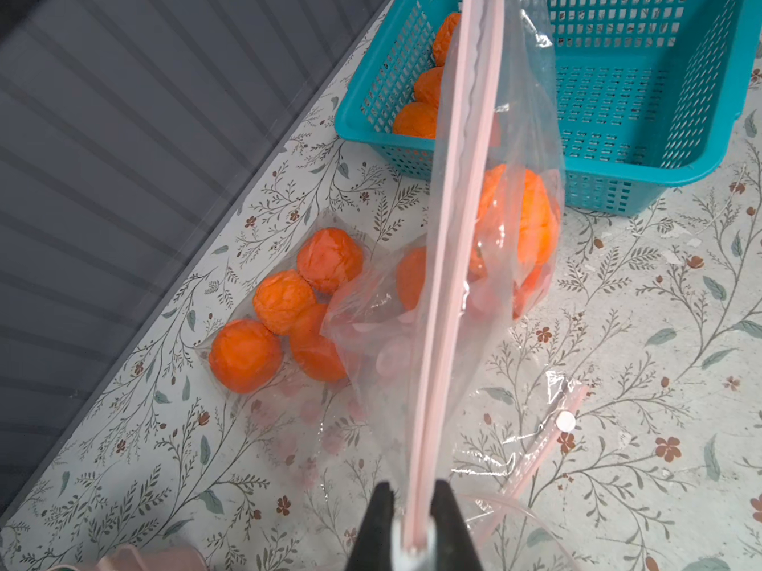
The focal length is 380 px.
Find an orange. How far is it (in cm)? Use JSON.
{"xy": [244, 358], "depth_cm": 39.0}
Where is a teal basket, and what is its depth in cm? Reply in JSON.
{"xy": [655, 9], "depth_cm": 40.0}
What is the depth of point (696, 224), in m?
0.35
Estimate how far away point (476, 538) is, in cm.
31.7
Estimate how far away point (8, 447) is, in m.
0.50
